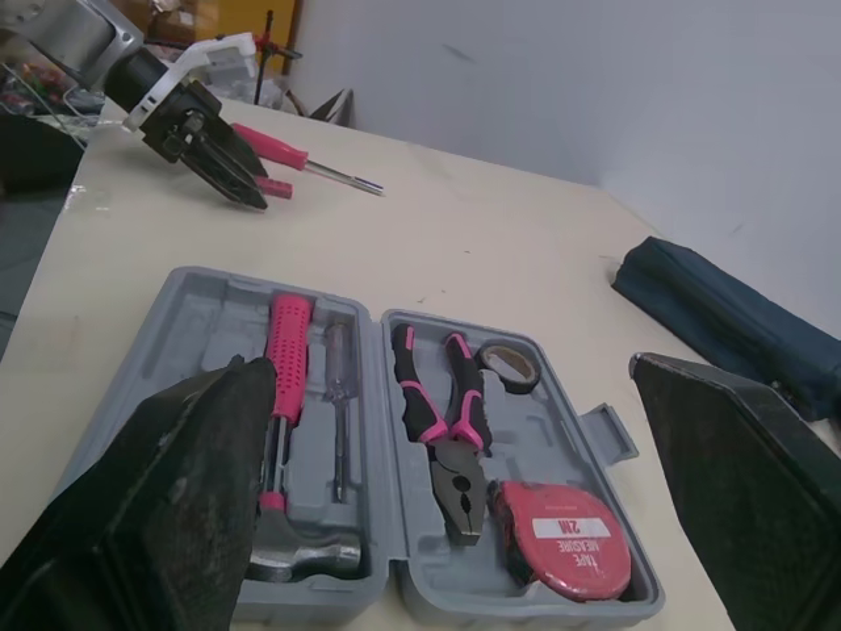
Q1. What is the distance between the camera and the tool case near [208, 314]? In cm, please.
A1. 29.7 cm from the camera.

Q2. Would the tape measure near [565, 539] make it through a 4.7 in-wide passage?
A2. Yes

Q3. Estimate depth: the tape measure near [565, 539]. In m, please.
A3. That's 0.229 m.

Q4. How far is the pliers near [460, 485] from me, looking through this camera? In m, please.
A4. That's 0.249 m.

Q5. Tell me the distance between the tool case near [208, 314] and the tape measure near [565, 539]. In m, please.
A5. About 0.223 m apart.

